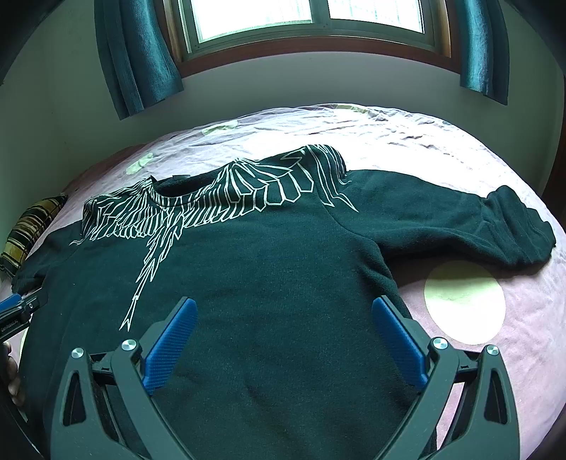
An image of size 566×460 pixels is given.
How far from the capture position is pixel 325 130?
1.455 ft

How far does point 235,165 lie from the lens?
13.00 inches

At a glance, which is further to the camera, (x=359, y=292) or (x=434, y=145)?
(x=434, y=145)

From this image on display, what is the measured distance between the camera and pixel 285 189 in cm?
28.5

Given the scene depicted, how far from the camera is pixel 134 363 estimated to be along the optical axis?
58mm

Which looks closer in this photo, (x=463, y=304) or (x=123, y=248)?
(x=463, y=304)

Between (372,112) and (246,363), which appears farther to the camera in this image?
(372,112)

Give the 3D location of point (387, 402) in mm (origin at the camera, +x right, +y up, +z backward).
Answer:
(74, -117, -110)

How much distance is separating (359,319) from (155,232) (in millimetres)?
286

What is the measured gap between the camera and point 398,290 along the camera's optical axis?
0.572ft

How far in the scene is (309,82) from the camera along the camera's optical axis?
641 mm

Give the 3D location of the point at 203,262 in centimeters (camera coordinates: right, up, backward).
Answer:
(-8.8, -2.7, -23.0)

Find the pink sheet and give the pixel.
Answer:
(495, 339)

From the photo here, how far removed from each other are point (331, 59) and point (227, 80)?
15.19 inches

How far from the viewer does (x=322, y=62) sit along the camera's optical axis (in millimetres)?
585

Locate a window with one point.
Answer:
(304, 17)

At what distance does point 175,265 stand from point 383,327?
224 mm

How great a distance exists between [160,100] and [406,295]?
0.926 m

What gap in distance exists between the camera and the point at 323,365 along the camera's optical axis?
0.142m
